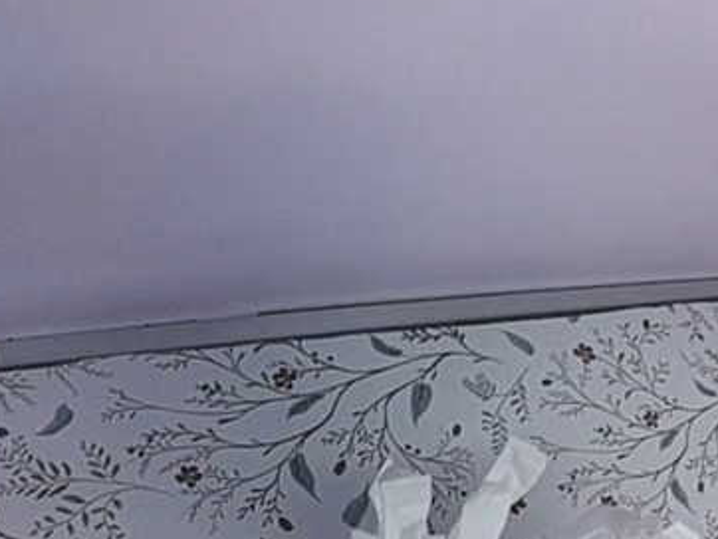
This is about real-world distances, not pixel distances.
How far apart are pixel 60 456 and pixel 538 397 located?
0.333 m

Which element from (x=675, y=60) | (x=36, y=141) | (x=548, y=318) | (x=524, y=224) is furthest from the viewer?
(x=548, y=318)

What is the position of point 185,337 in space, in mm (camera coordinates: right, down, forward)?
(-118, 45, 448)

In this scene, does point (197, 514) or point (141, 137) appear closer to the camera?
point (141, 137)

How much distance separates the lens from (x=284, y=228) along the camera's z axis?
41.9 cm

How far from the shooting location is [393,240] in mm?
457

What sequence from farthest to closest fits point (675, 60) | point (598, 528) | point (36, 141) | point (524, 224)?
point (524, 224) > point (598, 528) > point (675, 60) > point (36, 141)

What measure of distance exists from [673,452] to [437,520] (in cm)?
20.8

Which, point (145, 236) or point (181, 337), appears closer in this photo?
point (145, 236)

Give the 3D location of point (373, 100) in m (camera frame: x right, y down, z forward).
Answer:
(0.007, -0.089, 0.350)

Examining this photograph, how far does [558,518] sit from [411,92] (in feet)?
0.958

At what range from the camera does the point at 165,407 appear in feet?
1.358

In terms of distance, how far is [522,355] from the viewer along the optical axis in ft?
1.633

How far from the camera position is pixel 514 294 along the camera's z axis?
534 mm

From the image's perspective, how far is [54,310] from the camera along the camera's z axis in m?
0.421

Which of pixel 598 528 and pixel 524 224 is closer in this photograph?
pixel 598 528

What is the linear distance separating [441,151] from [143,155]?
17.0 centimetres

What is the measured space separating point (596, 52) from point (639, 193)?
0.521ft

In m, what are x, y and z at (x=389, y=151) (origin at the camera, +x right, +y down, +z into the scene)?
(0.017, -0.068, 0.385)

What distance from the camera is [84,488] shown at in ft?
1.218

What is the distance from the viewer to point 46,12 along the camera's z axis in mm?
259

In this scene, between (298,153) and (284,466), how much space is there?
0.190m

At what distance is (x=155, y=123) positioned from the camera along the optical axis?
1.074 feet
